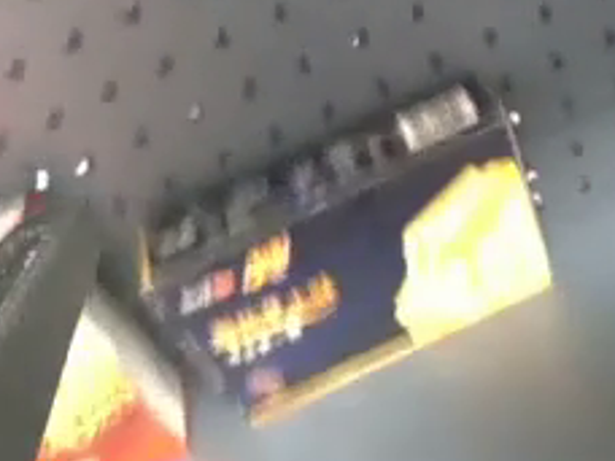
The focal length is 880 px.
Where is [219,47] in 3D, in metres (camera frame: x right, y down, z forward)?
(-0.033, -0.071, 0.350)

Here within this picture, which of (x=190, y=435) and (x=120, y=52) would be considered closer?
(x=120, y=52)

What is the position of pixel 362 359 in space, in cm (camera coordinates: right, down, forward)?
(2.7, 6.1, 41.8)

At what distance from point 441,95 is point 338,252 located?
0.266 ft

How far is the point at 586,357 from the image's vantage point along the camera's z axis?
0.38 meters

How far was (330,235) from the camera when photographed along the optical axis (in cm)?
36.4

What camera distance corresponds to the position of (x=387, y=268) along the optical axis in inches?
15.06

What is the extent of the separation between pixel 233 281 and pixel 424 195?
8.6 centimetres

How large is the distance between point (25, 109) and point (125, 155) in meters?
0.04

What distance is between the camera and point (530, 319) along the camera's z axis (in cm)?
40.8

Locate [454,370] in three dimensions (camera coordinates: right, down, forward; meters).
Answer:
(0.069, 0.065, 0.405)

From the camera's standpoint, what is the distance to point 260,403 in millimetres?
419

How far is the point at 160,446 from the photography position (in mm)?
422

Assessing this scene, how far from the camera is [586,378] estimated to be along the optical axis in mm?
375

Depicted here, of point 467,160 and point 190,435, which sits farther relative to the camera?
point 190,435

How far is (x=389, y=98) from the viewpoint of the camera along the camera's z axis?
1.242ft

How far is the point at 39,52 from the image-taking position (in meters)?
0.34

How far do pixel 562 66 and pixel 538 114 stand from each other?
0.080ft

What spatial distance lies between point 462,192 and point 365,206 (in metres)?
0.04

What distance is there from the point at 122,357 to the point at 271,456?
0.08 m
